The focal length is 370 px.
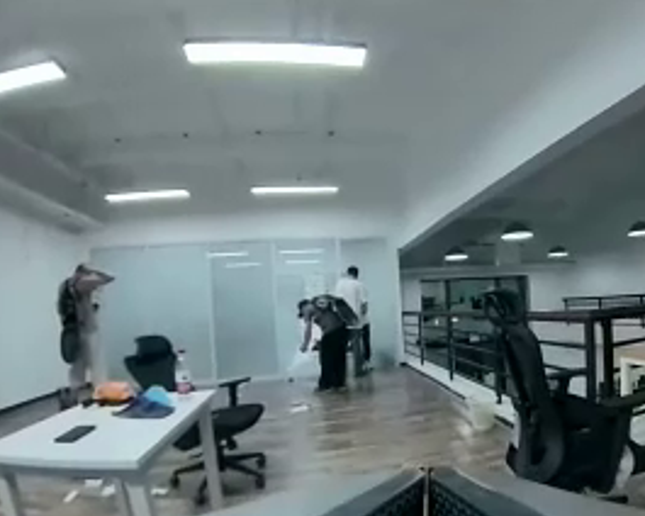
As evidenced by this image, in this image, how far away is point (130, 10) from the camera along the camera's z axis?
2.920 metres

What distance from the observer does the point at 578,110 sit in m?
1.834

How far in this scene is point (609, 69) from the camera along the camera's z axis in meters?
1.532

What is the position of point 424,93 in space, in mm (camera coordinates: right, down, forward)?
(1188, -2078, 4302)

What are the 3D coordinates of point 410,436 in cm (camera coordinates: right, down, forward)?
(69.4, 153.5, 286.6)

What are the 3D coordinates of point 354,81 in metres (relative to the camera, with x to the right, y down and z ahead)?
(0.299, -2.069, 4.160)

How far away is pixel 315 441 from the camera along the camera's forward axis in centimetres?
302.7

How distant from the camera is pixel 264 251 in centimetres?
618.0

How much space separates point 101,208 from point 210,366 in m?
3.273

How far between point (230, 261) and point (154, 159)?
2084 millimetres

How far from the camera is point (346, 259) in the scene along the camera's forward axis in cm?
616.7

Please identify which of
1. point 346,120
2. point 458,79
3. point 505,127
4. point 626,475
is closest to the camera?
point 626,475

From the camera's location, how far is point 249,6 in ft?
9.812

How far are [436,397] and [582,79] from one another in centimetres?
355.3

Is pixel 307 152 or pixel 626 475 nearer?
pixel 626 475

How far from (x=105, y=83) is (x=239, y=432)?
13.037 feet

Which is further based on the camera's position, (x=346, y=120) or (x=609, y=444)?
(x=346, y=120)

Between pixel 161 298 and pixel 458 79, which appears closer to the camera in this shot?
pixel 458 79

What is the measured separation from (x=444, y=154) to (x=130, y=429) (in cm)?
407.0

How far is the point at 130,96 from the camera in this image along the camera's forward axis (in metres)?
4.253

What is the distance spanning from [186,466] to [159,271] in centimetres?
416.5

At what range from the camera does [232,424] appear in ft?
7.346

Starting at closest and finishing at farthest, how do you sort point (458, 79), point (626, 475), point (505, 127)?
point (626, 475) < point (505, 127) < point (458, 79)
